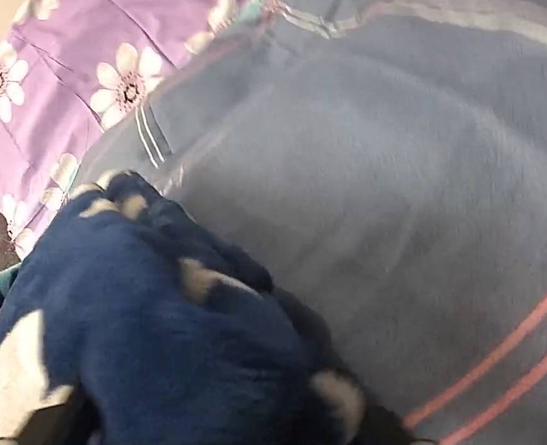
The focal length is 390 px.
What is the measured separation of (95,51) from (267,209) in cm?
92.9

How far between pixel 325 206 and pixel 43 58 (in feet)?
3.52

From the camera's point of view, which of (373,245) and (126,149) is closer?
(373,245)

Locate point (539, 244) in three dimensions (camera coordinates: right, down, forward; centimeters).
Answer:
(9.3, 0.4, 11.3)

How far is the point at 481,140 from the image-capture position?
14.1 centimetres

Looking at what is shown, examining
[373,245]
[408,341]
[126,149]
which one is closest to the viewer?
[408,341]

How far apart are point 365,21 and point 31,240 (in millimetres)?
1094

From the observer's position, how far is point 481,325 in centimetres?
11.7

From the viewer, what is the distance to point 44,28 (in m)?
0.88

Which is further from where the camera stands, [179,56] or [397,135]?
[179,56]

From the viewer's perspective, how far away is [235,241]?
0.23 m

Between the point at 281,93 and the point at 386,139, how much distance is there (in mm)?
140

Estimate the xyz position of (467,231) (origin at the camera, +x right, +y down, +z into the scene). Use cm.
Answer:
(7.3, 0.1, 13.4)

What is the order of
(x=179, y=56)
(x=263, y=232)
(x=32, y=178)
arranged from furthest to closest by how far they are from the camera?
(x=32, y=178) > (x=179, y=56) > (x=263, y=232)

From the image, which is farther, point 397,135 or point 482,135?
point 397,135

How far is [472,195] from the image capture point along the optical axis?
5.39 inches

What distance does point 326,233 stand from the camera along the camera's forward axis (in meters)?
0.18

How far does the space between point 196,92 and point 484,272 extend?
0.56m

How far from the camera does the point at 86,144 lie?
0.96 m

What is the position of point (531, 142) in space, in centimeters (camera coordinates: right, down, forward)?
(10.0, -3.3, 12.5)

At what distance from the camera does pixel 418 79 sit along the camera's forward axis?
0.18 meters

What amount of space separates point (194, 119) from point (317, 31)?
226mm

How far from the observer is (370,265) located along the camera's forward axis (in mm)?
159
